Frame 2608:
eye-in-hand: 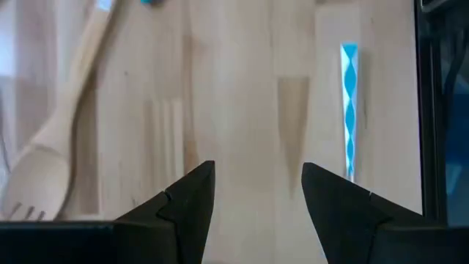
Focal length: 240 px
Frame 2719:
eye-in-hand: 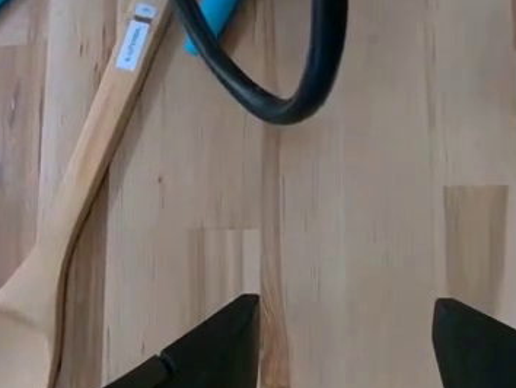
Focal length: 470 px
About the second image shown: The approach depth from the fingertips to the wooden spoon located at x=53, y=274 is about 0.143 m.
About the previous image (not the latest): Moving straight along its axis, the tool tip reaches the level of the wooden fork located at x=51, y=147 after 0.118 m.
